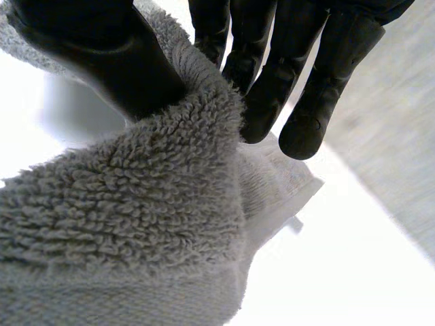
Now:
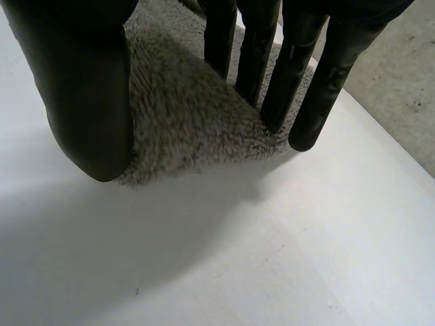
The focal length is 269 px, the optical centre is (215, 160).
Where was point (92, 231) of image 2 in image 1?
out of view
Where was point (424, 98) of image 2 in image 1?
[361, 113]
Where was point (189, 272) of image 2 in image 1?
out of view
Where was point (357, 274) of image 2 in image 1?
out of view
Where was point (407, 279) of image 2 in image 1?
out of view
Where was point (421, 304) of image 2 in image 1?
out of view
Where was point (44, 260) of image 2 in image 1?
out of view
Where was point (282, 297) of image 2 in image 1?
out of view
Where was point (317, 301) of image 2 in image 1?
out of view
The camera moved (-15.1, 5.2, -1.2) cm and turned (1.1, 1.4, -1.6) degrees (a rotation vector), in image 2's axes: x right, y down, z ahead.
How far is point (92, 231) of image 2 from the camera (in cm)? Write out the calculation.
Match in image 1: out of view, so can't triangulate
Depth ~ 10.7 cm
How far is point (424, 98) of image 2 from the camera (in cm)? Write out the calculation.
Match in image 1: (361, 113)
Lens distortion: small
With the camera's turn undone = (361, 113) rotated by (-1.1, -1.4, 1.6) degrees = (353, 123)
Parallax in x = 353 - 424 = -71 px
Pixels from centre = 353 - 215 = 138 px
Depth = (focal length * move right - pixels from centre * move ahead) / parallax = (269 * (-15.1) - 138 * (-1.2)) / (-71) = (-4061.9 - (-165.6)) / (-71) = -3896.3 / (-71) = 54.9 cm
